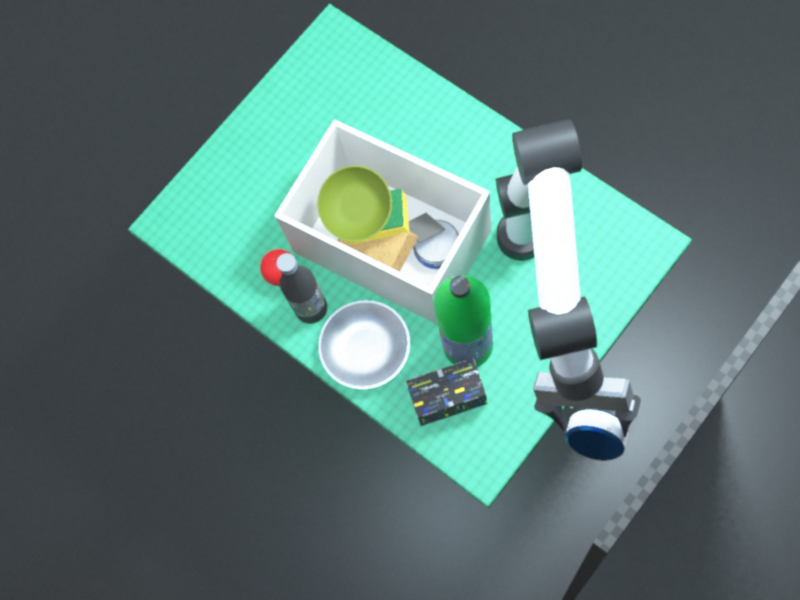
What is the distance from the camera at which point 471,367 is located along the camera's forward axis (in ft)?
6.142

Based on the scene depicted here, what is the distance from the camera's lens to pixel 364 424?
8.705 feet

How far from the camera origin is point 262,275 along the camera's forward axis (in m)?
1.994

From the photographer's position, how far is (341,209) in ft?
6.358

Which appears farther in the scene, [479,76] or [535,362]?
[479,76]

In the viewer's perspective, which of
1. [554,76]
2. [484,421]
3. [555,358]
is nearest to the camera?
[555,358]

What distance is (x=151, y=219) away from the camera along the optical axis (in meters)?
2.095

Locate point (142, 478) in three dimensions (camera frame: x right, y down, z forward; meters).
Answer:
(-0.608, 0.422, 2.663)

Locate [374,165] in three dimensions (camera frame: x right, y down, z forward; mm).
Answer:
(-45, -240, 2008)

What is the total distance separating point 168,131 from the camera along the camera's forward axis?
2.957 metres

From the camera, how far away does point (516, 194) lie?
5.586 feet

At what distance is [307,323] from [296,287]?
0.164m

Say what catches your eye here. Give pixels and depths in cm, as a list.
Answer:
- bottle [464, 319]: 171.1 cm
- can [596, 435]: 157.6 cm

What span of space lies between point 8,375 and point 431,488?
1.084 metres

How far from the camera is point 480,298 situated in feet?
5.609

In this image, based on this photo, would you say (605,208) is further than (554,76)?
No

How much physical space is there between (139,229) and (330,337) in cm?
42.9

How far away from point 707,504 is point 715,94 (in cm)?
103.1
